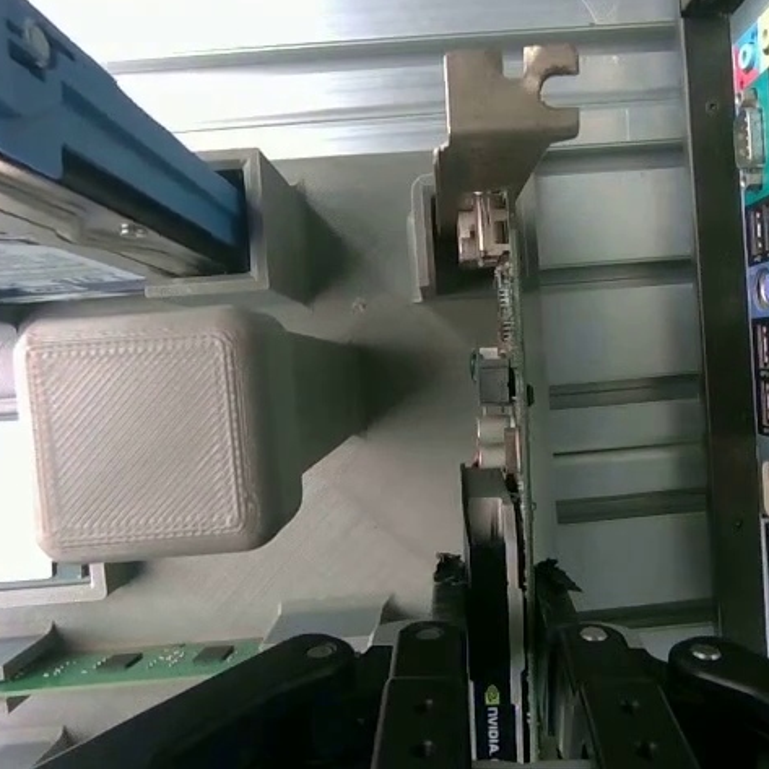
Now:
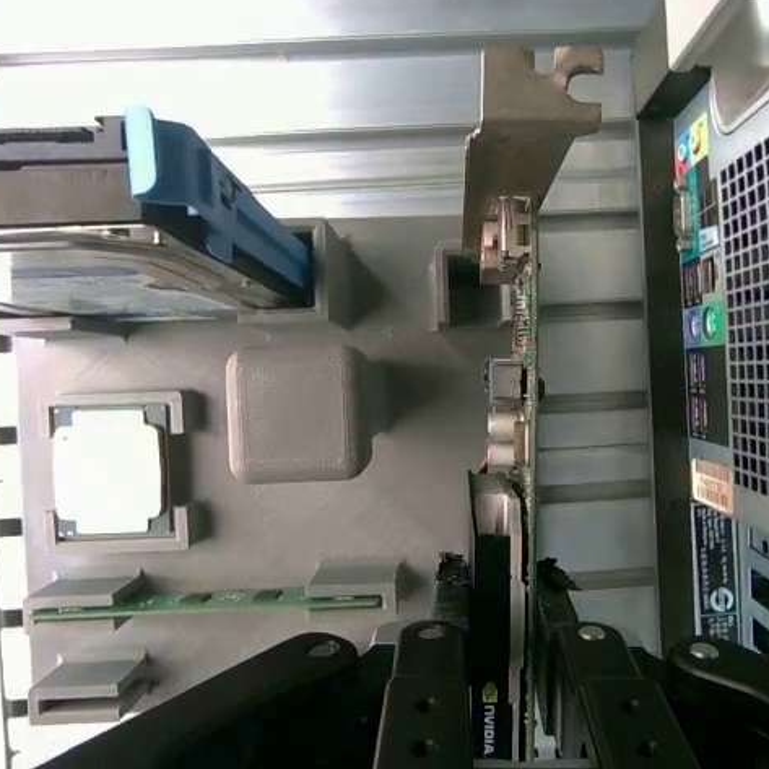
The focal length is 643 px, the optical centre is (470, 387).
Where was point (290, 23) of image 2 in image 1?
out of view
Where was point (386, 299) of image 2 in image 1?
[353, 263]
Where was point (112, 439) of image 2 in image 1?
out of view
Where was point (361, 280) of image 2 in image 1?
[320, 238]
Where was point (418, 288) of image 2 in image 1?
[398, 249]
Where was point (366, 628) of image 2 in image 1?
hidden
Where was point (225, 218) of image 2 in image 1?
[26, 92]
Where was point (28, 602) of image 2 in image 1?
out of view
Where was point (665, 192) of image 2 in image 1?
[722, 113]
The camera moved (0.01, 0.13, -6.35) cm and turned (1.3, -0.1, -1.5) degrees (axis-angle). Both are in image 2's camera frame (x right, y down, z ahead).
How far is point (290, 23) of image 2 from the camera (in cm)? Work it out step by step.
In image 1: out of view, so can't triangulate
Depth by eye ≈ 27.7 cm
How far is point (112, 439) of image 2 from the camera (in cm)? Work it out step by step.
In image 1: out of view, so can't triangulate
Depth by eye ≈ 25.5 cm
